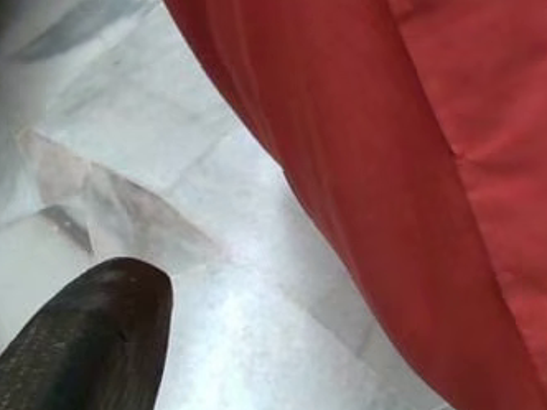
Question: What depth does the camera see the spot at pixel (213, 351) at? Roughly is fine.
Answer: 768mm from the camera.

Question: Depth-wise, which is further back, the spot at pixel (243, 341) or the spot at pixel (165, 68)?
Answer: That's the spot at pixel (165, 68).

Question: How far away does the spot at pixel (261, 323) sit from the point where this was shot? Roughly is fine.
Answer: The camera is 774mm from the spot at pixel (261, 323).

